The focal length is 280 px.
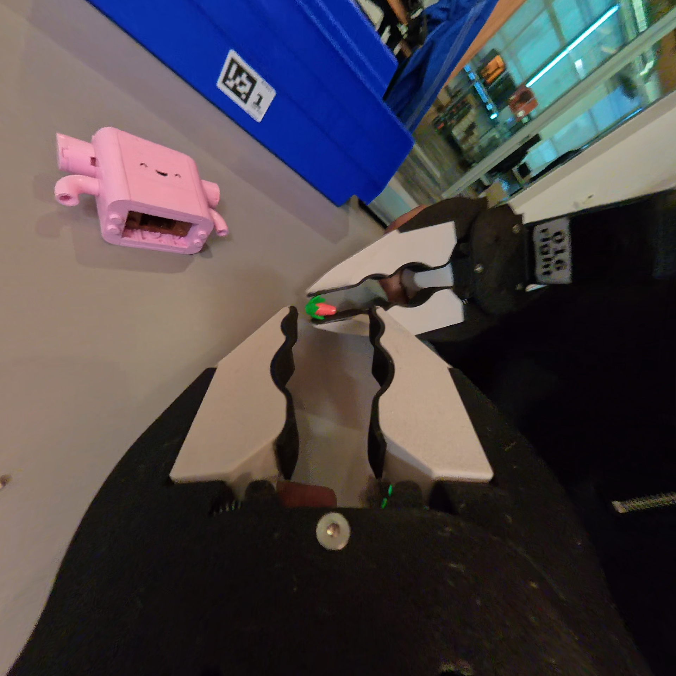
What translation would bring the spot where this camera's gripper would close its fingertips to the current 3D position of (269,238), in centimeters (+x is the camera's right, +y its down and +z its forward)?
(-5.7, -6.7, 8.1)

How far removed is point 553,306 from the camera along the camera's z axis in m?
0.33

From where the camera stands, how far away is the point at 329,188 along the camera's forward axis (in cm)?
30.8

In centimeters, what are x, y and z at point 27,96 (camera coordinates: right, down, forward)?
(-16.5, -12.8, 15.1)

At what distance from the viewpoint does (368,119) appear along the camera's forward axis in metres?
0.24

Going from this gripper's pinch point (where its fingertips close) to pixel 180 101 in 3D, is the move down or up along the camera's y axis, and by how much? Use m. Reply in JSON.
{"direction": "up", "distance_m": 0.174}

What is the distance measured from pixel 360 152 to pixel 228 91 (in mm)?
123

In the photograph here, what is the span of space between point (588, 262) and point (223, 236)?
216 mm

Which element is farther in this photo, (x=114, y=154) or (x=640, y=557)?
(x=640, y=557)

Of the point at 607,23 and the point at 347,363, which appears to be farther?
the point at 607,23

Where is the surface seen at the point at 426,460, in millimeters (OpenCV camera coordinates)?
(21, 29, 66)

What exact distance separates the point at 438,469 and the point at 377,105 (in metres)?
0.28

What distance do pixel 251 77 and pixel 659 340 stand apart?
395 mm

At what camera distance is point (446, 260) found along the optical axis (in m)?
0.18

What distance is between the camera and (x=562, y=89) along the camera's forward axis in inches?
159.90

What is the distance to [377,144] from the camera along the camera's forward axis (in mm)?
262

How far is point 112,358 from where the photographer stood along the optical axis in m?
0.13

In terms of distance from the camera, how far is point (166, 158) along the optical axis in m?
0.15

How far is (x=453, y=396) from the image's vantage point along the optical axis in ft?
0.27

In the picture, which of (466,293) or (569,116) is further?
(569,116)

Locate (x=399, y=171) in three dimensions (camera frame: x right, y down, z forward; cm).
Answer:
(61.1, -166.3, 283.5)

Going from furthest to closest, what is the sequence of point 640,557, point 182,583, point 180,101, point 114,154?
point 180,101 > point 640,557 > point 114,154 > point 182,583

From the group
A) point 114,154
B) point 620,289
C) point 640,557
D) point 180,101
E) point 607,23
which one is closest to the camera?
point 114,154

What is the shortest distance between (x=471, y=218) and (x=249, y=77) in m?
0.21

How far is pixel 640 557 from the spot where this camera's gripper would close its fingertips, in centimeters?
24.7

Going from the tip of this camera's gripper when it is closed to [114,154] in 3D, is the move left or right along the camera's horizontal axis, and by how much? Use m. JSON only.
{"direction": "left", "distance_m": 0.106}
